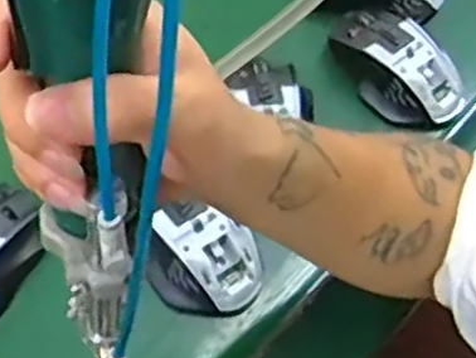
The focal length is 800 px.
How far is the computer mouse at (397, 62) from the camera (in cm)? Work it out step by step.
Endpoints: (348, 12), (447, 124)
Actual size ≈ 11.8 cm
Size in pixels = sqrt((447 - 348)^2 + (124 - 12)^2) = 149 px
Distance from the camera = focal length * actual size / size in pixels = 800 * 11.8 / 149 = 63.4 cm
